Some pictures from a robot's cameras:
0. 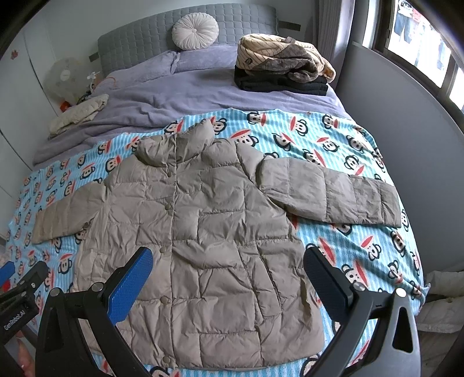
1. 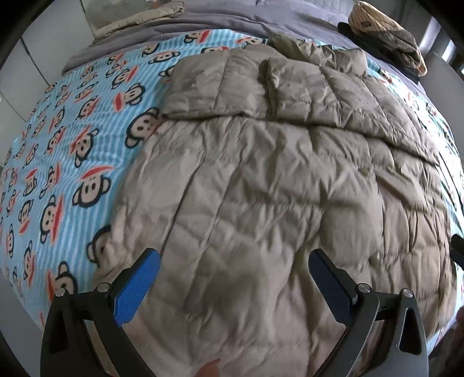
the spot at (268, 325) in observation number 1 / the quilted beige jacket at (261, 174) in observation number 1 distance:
0.138 m.
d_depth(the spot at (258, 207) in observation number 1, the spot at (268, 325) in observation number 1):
0.047 m.
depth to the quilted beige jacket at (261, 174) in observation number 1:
0.173 m.
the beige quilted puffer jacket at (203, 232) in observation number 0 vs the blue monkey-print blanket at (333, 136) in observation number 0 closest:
The beige quilted puffer jacket.
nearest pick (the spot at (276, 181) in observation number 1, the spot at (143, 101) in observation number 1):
The spot at (276, 181) in observation number 1.
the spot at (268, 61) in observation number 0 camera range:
0.564 m.
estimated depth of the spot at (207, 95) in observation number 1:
0.214 m.
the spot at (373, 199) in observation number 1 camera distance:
0.156 m.
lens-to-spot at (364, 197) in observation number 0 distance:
0.390 m.
